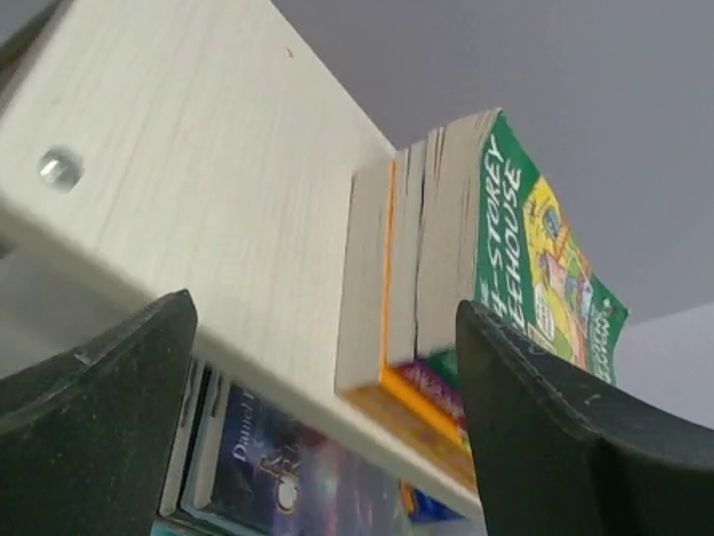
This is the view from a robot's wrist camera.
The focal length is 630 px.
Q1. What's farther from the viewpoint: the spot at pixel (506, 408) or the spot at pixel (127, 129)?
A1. spot at pixel (127, 129)

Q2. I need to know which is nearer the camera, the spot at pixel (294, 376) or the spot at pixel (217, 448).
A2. spot at pixel (294, 376)

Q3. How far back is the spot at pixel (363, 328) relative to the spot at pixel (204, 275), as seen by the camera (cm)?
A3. 5.3

